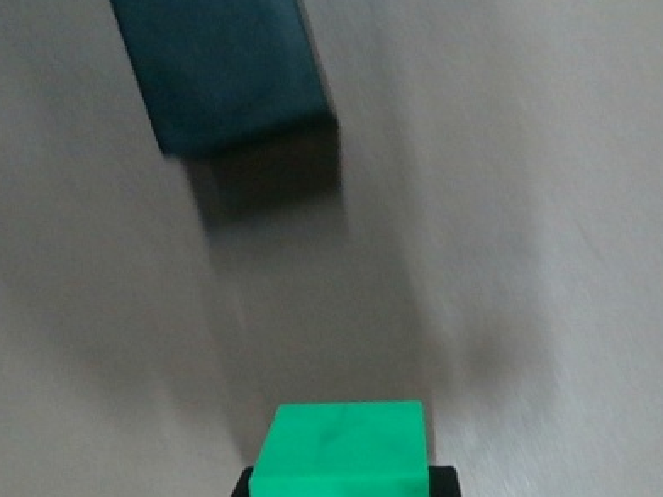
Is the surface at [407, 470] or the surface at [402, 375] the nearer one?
The surface at [407, 470].

